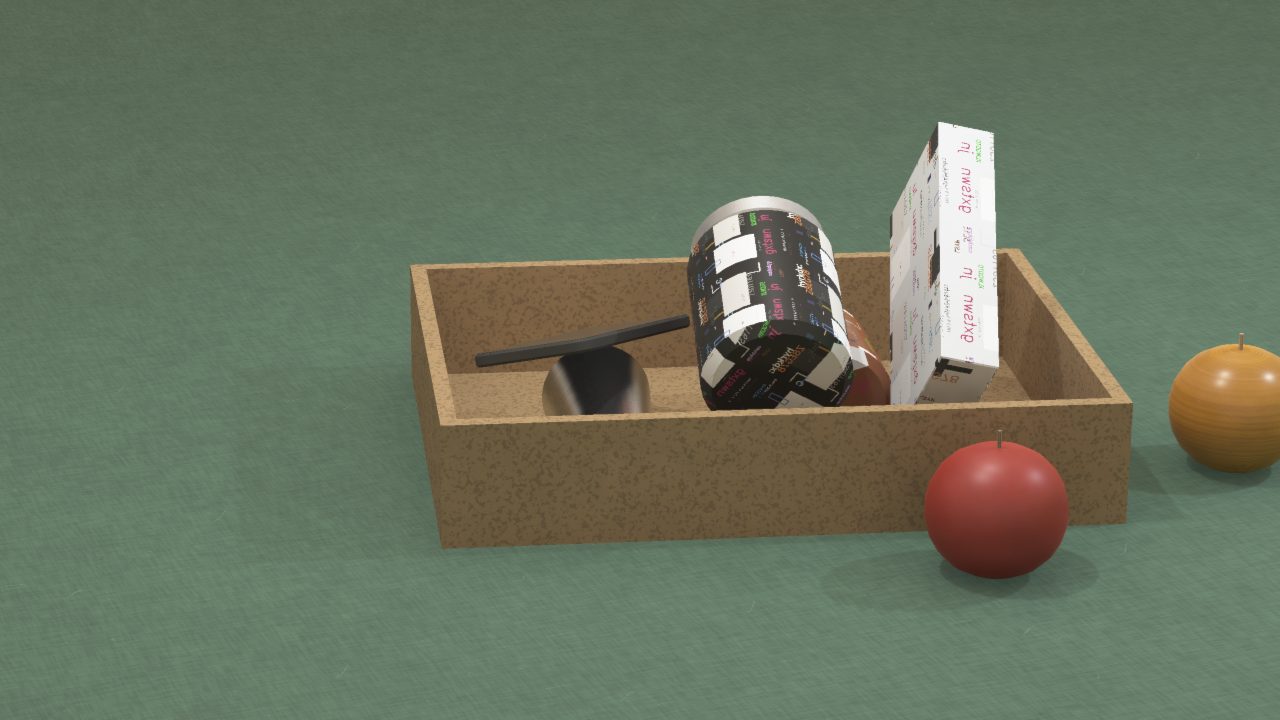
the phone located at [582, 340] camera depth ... 2.02 m
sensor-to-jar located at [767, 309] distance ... 2.00 m
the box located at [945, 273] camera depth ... 2.05 m
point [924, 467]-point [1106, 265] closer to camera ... point [924, 467]
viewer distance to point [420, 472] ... 2.11 m
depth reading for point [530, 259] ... 2.51 m
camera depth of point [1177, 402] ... 2.10 m
